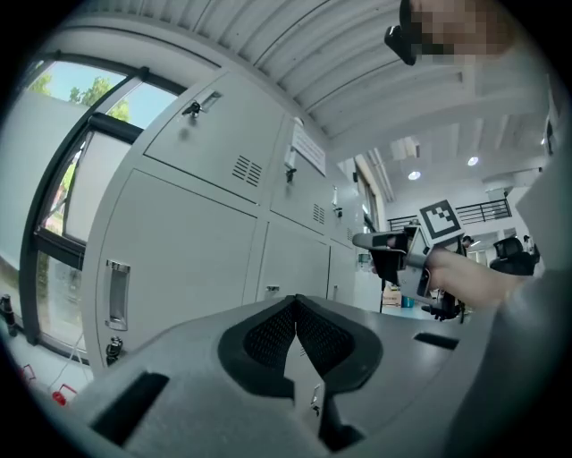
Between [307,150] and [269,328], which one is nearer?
[269,328]

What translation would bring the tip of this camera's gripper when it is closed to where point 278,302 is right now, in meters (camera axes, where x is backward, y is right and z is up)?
(0.015, -0.016, -0.002)

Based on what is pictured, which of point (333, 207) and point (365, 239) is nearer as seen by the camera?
point (365, 239)

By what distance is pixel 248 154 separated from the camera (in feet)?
1.001

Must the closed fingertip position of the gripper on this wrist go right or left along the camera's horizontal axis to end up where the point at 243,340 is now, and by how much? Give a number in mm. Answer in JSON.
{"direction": "left", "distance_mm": 30}

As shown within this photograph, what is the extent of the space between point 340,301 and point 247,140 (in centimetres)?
65.5

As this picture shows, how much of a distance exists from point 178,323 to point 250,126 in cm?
47.4

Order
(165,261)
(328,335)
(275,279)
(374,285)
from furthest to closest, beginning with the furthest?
1. (374,285)
2. (275,279)
3. (165,261)
4. (328,335)

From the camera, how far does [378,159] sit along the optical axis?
12.613 feet

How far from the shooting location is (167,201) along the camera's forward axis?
178 mm

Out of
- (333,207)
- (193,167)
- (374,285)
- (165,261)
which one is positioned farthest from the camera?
(374,285)

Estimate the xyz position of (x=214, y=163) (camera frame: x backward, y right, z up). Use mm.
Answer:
(-244, -154, 137)

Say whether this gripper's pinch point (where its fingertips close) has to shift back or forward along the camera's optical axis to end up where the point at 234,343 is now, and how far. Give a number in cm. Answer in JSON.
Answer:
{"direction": "back", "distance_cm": 6.1}

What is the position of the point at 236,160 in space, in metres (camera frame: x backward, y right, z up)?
(-0.279, -0.122, 0.158)

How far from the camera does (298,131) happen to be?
477mm

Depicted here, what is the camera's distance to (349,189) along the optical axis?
2.553 ft

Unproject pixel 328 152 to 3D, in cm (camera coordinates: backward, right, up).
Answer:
(-152.0, 48.5, 95.7)

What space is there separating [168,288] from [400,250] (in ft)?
1.243

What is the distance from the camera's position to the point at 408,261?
164mm

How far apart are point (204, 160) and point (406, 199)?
703.3 cm

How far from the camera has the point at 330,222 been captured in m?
0.534

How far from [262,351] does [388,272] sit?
0.273 metres

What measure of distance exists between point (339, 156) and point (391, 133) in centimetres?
67.0

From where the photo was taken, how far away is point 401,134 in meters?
1.008

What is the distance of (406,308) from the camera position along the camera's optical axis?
109.11 inches

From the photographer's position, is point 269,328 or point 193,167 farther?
point 193,167

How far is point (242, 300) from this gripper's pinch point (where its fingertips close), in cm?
19.4
